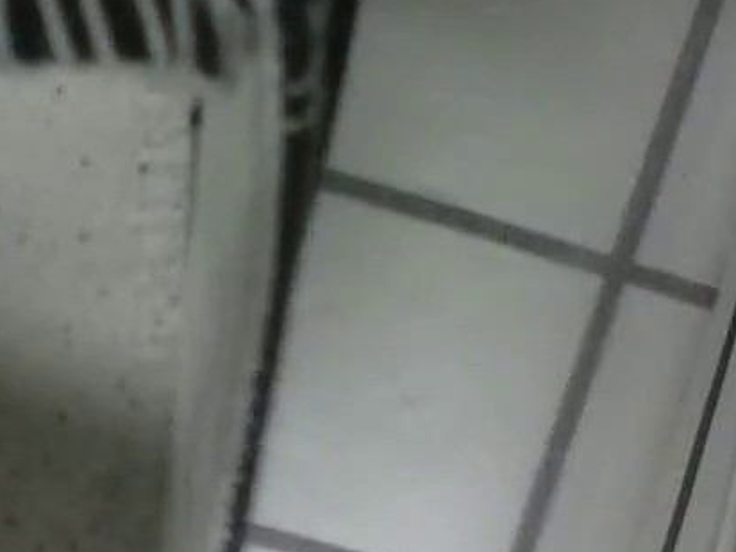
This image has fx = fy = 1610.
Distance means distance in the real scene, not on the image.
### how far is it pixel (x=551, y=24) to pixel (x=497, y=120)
I'd say 0.011 m.

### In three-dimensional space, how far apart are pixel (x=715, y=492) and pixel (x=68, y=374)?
That's roughly 0.072 m.

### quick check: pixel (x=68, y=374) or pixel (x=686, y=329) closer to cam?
Looks like pixel (x=68, y=374).

